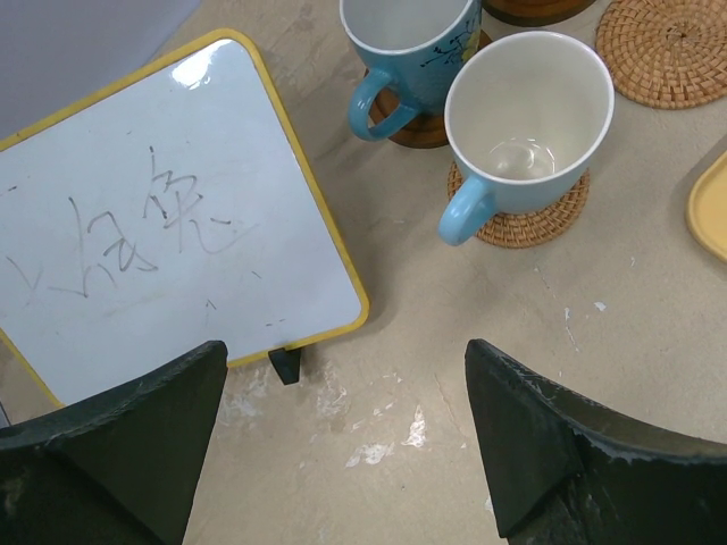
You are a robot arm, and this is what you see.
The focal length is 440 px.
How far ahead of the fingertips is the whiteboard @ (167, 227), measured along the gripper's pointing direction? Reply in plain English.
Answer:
Along where the gripper points, the separation between its tips and the whiteboard @ (167, 227) is 0.152 meters.
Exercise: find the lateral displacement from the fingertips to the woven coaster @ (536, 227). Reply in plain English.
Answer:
Measured left/right from the fingertips, the woven coaster @ (536, 227) sits 0.129 meters to the right.
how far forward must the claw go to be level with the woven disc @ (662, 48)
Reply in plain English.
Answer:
The along-axis distance from the fingertips to the woven disc @ (662, 48) works out to 0.243 meters.
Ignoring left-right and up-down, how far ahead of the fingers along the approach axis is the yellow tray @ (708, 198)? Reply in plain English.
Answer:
Along where the gripper points, the separation between its tips and the yellow tray @ (708, 198) is 0.149 meters.
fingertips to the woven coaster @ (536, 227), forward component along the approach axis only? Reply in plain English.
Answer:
In the gripper's forward direction, the gap from the tips to the woven coaster @ (536, 227) measures 0.156 meters.
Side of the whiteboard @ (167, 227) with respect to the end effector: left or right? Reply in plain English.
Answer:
The whiteboard @ (167, 227) is positioned to the gripper's left.
